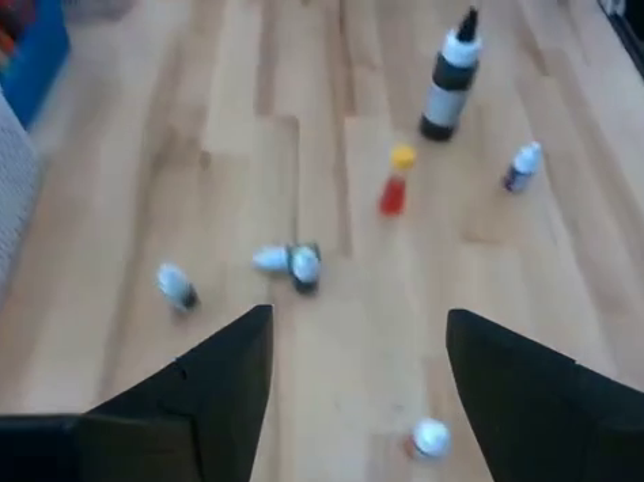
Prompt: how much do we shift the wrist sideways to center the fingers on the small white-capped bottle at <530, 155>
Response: 155 mm right

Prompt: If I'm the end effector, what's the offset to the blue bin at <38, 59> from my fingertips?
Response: 274 mm left, then 83 mm up, then 341 mm forward

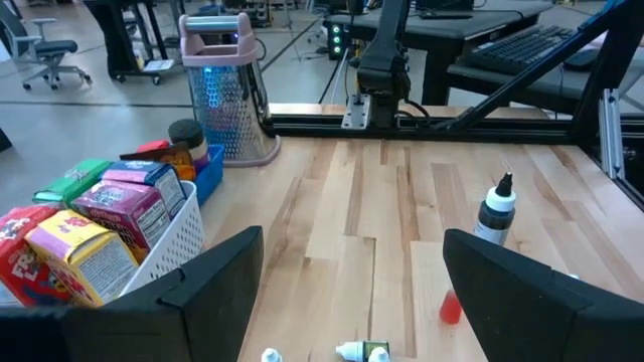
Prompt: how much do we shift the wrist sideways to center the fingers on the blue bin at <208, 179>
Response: 192 mm left

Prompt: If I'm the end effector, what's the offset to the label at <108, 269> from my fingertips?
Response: 191 mm left, then 104 mm down, then 132 mm forward

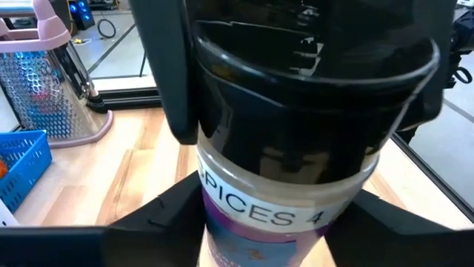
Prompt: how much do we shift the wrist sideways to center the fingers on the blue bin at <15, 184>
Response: 331 mm left

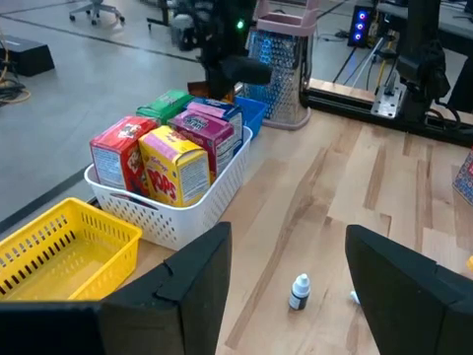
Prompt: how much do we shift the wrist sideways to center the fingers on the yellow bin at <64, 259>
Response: 238 mm left

